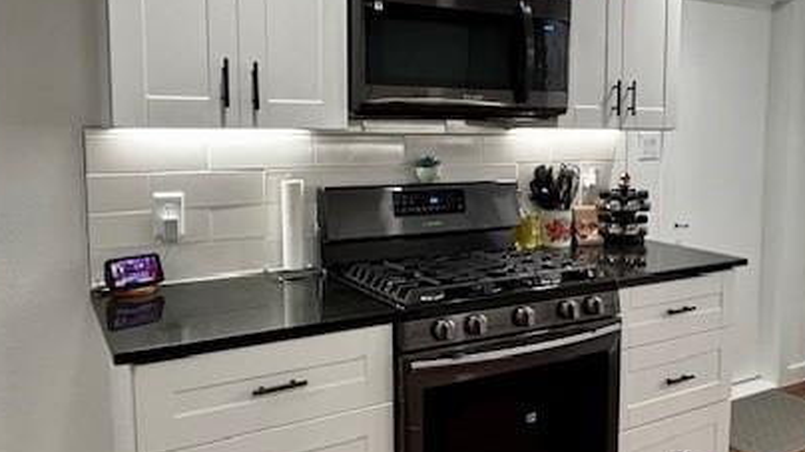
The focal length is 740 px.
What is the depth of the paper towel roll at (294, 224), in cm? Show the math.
Edges: (292, 178), (294, 271)
True span ~ 32.0 cm
Span in the image = sqrt((294 - 292)**2 + (271 - 178)**2) = 93 px
Depth = focal length * true span / span in the image = 740 * 32.0 / 93 = 254.6 cm
